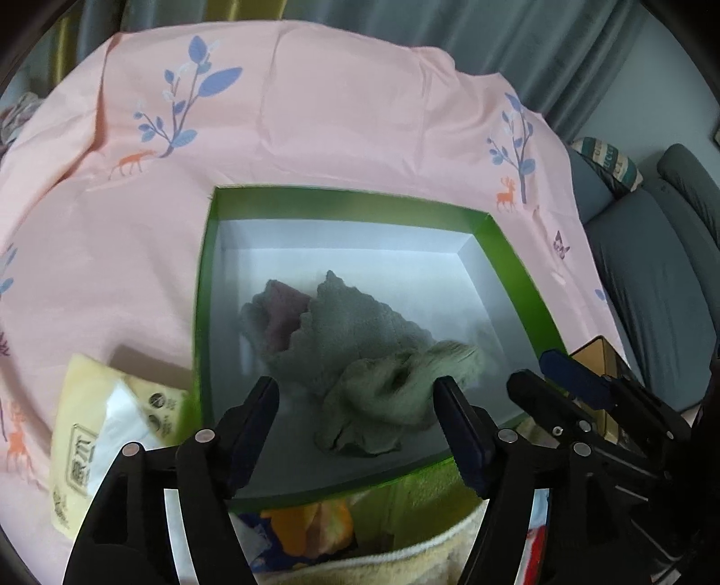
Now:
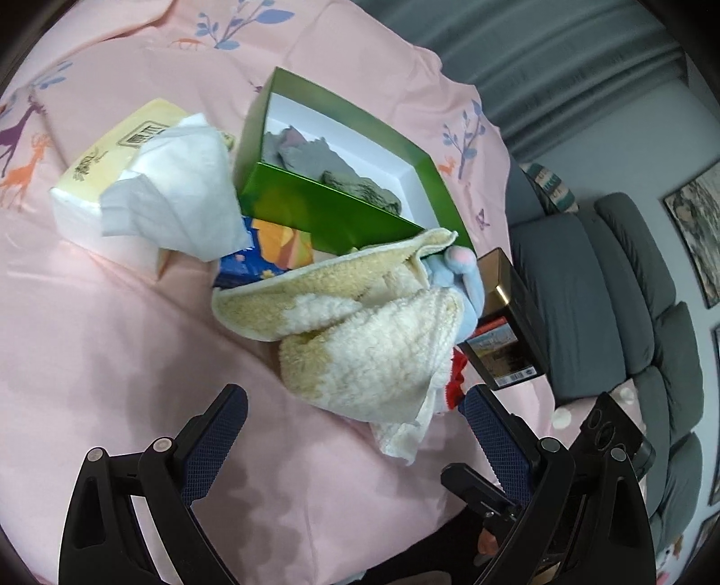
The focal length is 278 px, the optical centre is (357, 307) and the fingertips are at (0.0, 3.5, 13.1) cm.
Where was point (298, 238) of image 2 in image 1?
[325, 510]
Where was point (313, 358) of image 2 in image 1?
out of view
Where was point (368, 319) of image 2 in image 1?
out of view
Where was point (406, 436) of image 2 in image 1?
out of view
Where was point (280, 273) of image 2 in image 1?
[314, 563]
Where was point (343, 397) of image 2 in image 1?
out of view
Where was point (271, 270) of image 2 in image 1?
[302, 562]
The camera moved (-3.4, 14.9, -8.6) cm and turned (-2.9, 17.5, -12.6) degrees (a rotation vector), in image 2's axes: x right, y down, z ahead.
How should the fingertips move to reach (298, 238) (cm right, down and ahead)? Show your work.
In image 1: (325, 510)
Lens distortion: too large to triangulate
Depth ≈ 20.4 cm
Right of the camera ≈ -4.5 cm
Down from the camera ≈ -5.2 cm
From the fingertips = (right, down, depth) − fingertips = (-4.5, -5.2, 20.4) − (0.0, 3.5, 13.1) = (-4.5, -8.7, 7.3) cm
Would the fingertips close on that exact spot? no
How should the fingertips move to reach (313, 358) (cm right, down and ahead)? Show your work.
In image 1: out of view, so can't triangulate
Depth ≈ 13.6 cm
Right of the camera = (x − centre x) × depth ÷ focal length = (313 − 357) × 13.6 ÷ 278 = -2.2 cm
Down from the camera = (y − centre y) × depth ÷ focal length = (358 − 307) × 13.6 ÷ 278 = 2.5 cm
From the fingertips = (right, down, depth) − fingertips = (-2.2, 2.5, 13.6) − (0.0, 3.5, 13.1) = (-2.2, -1.0, 0.5) cm
Would the fingertips close on that exact spot? maybe
